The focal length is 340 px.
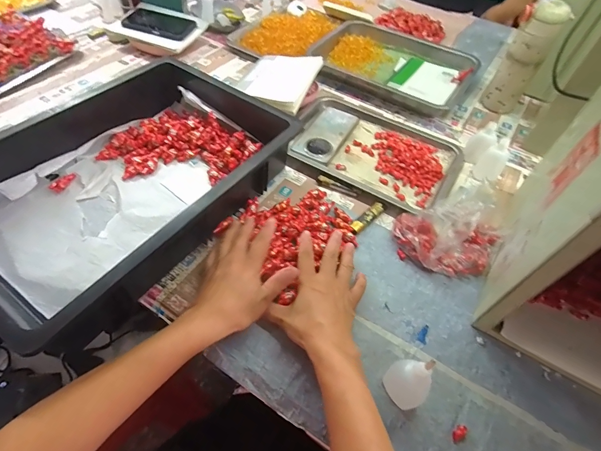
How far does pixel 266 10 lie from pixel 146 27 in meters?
0.327

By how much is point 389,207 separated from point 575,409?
33.5 cm

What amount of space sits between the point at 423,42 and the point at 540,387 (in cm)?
78.7

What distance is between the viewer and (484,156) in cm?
61.4

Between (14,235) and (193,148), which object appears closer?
(14,235)

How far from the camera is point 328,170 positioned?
23.07 inches

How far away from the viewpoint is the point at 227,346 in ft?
1.326

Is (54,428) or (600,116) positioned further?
(600,116)

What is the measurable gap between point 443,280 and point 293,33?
0.676m

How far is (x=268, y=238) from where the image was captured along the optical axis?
0.439 meters

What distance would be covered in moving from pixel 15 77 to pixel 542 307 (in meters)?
1.035

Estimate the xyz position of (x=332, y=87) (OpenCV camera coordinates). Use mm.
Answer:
(73, -314, 786)

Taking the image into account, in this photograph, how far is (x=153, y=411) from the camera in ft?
3.198

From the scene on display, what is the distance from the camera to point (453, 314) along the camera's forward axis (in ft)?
1.491

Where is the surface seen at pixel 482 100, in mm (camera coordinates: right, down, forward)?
(399, -272, 764)

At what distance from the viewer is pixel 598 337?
43.2 cm

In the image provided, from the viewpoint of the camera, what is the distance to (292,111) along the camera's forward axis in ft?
2.068

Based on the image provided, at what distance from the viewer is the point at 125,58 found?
77.1 centimetres

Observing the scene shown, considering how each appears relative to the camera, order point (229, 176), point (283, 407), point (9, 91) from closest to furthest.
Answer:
point (283, 407), point (229, 176), point (9, 91)

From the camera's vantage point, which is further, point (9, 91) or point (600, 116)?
point (9, 91)

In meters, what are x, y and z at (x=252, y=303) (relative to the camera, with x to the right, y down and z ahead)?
(-0.056, 0.091, 0.395)

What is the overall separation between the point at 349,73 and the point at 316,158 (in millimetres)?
289

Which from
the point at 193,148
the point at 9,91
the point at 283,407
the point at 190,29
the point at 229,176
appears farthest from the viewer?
the point at 190,29
